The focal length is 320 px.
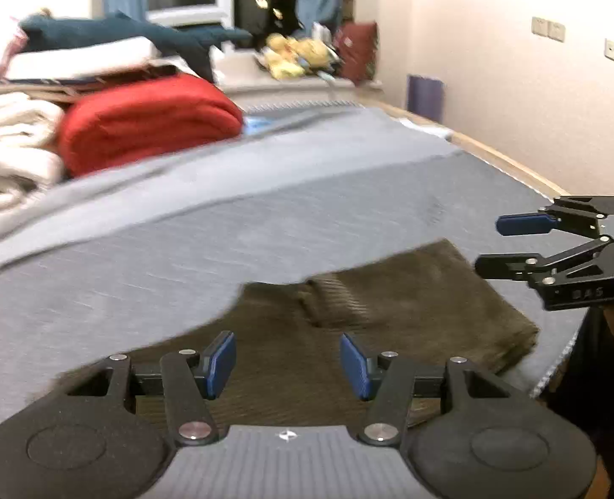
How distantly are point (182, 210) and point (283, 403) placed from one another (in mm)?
460

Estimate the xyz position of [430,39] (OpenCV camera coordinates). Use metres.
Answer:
(0.696, -1.163, 1.368)

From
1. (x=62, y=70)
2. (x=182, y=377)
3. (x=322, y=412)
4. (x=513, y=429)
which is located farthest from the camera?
(x=62, y=70)

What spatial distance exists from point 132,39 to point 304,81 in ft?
3.01

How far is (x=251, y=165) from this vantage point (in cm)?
77.0

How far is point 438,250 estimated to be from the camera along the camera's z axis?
1.486 feet

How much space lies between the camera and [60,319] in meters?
0.34

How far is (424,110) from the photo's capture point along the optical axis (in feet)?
4.80

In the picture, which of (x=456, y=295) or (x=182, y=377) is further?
(x=456, y=295)

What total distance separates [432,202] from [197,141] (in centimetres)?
65.9

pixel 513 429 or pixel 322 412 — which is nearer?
pixel 513 429

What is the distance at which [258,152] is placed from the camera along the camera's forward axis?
84.0 cm

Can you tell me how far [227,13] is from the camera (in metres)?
1.74

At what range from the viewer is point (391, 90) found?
1616 millimetres

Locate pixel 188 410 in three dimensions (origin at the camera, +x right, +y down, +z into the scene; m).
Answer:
(-0.028, 0.038, 0.064)

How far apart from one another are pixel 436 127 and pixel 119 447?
1369 millimetres

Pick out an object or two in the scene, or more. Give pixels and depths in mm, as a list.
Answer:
- grey bed cover (256, 232): 535 mm
- brown corduroy pants (425, 300): 376 mm

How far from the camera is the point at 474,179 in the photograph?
789 millimetres
